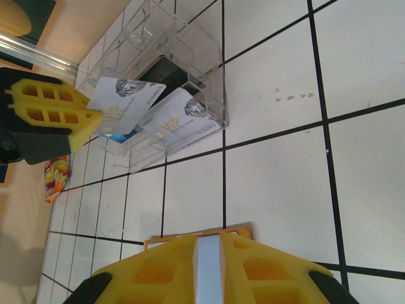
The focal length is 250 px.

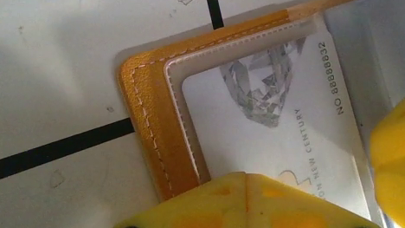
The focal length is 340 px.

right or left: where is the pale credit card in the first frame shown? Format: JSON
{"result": "left"}
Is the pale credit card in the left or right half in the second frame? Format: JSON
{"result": "right"}
